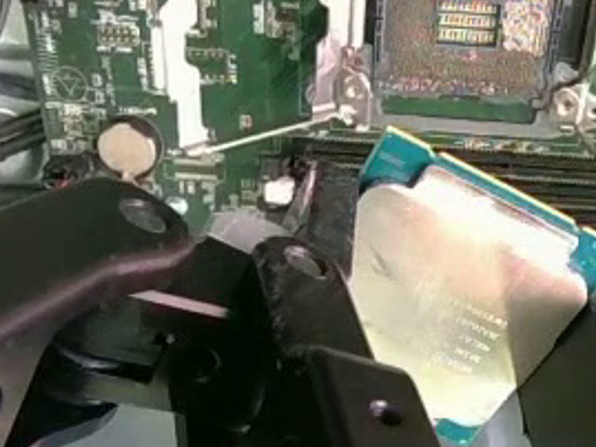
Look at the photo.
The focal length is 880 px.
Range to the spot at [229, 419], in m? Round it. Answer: About 0.11m
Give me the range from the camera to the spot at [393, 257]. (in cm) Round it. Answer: About 14cm
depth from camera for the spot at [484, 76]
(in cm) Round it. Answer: About 29cm
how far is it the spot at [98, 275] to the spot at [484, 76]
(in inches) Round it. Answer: About 9in
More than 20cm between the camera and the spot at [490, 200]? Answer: No
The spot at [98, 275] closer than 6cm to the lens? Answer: No
